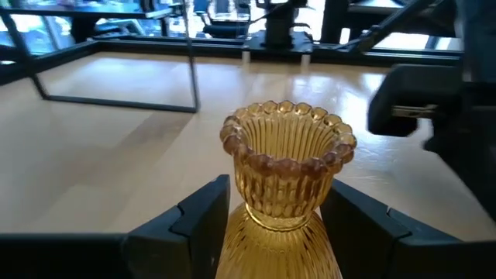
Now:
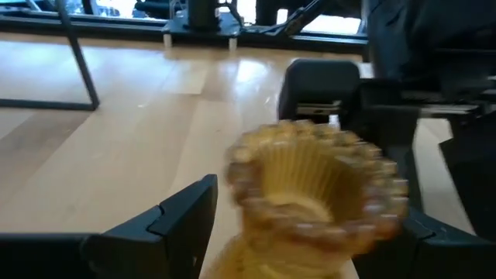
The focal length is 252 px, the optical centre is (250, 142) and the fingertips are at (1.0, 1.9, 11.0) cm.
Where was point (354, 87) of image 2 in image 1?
[457, 90]
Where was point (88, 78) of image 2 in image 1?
[196, 85]
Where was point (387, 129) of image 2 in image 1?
[490, 130]
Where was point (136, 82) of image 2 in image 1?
[221, 91]
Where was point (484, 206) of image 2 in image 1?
out of view
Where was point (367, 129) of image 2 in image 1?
[469, 131]
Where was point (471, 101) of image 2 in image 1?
out of view
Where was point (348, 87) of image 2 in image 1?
[451, 88]
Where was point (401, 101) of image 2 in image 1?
out of view
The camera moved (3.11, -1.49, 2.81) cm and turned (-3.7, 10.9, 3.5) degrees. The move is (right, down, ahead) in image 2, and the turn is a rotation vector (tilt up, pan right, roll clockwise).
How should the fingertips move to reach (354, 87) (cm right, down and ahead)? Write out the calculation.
In image 1: (457, 90)
Lens distortion: small
With the camera's turn undone = (457, 90) rotated by (3.7, -10.9, -3.5) degrees = (386, 70)
Parallax in x = 386 - 354 = 32 px
Pixels from centre = 386 - 250 = 136 px
Depth = (focal length * move right - pixels from centre * move ahead) / parallax = (252 * 3.11 - 136 * 2.81) / 32 = (783.72 - 382.16) / 32 = 401.56 / 32 = 12.5 cm
Right of the camera = (x - centre x) * depth / focal length = (354 - 250) * 12.5 / 252 = 5.2 cm
Down from the camera = (y - centre y) * depth / focal length = (87 - 142) * 12.5 / 252 = -2.7 cm
Offset = (right, down, depth) - fingertips = (5.2, -2.7, 12.5) - (1.0, 1.9, 11.0) = (4.2, -4.6, 1.5) cm
Between the fingers? no
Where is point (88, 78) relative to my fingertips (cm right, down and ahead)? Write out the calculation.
In image 1: (196, 85)
Lens distortion: small
With the camera's turn undone = (196, 85) rotated by (3.7, -10.9, -3.5) degrees = (137, 69)
Parallax in x = 137 - 88 = 49 px
Pixels from centre = 137 - 250 = -113 px
Depth = (focal length * move right - pixels from centre * move ahead) / parallax = (252 * 3.11 - (-113) * 2.81) / 49 = (783.72 - (-317.53)) / 49 = 1101.25 / 49 = 22.5 cm
Right of the camera ≈ -14.7 cm
Down from the camera ≈ -5.7 cm
Offset = (right, down, depth) - fingertips = (-14.7, -5.7, 22.5) - (1.0, 1.9, 11.0) = (-15.7, -7.6, 11.5) cm
Between the fingers? no
